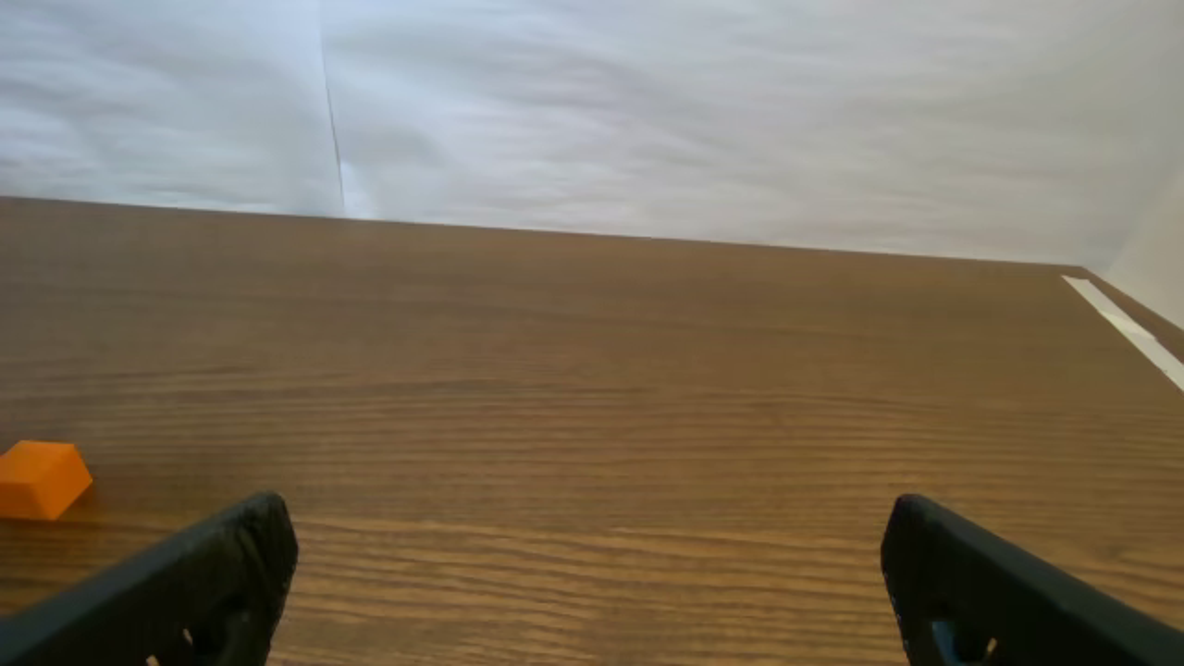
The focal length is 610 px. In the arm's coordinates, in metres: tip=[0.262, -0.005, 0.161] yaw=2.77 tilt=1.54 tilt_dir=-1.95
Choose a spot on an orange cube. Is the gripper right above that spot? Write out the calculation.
Orange cube: pixel (43, 468)
Where the gripper would land: below the image
Offset right in the image: about -0.255 m
Offset up in the image: about 0.142 m
Image right, in the arm's axes = (cos(yaw), sin(yaw)) = (cos(2.77), sin(2.77)) = (-0.932, 0.363)
Image up, in the arm's axes = (-sin(yaw), cos(yaw)) = (-0.363, -0.932)
Move = offset right * image right + offset up * image up = -0.255 * (-0.932, 0.363) + 0.142 * (-0.363, -0.932) = (0.186, -0.225) m
Target = tip + move = (0.262, -0.005) + (0.186, -0.225) = (0.448, -0.230) m
Distance to move = sqrt(0.186^2 + (-0.225)^2) = 0.292 m
Lined up (within 0.02 m)? 0.292 >= 0.02, so no
